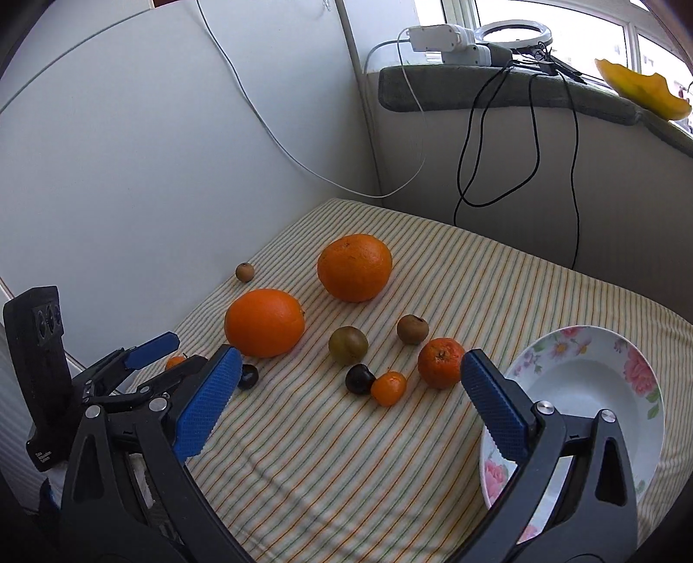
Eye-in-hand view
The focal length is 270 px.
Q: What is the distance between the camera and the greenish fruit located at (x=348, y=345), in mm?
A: The depth is 212 millimeters.
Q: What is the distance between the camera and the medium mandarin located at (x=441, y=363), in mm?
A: The depth is 173 millimeters.
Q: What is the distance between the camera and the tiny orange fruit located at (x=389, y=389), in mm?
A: The depth is 180 millimeters.
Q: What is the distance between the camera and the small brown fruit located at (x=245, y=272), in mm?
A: The depth is 325 millimeters.
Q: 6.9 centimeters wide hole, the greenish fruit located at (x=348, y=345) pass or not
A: yep
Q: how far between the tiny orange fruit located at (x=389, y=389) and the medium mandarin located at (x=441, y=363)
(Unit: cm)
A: About 4.2 centimeters apart.
